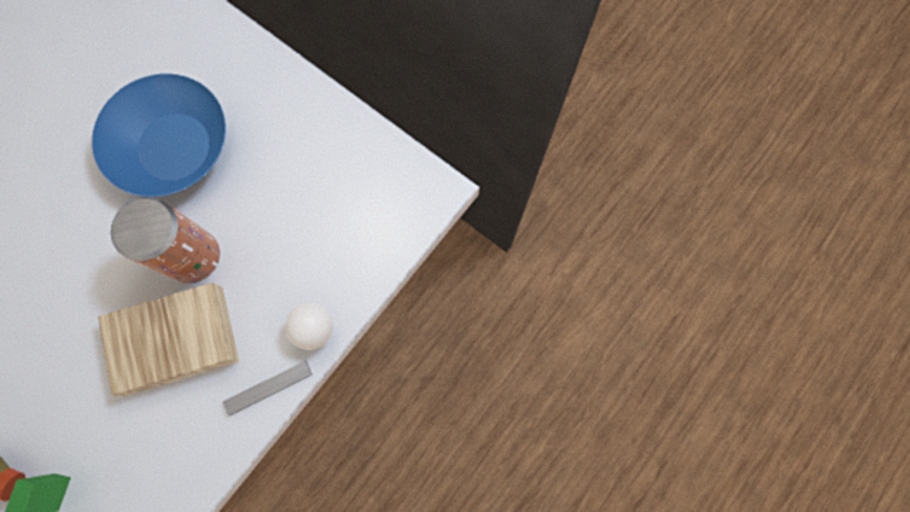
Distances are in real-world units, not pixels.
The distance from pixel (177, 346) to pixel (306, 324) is 14.6 cm.
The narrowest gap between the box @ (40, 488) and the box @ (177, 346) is 9.8 cm.
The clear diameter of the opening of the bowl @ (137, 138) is 15.1 cm.
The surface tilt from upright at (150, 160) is 90°.
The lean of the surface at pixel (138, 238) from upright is 90°.
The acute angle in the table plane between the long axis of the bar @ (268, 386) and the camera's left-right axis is 27°.
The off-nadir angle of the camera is 14°.
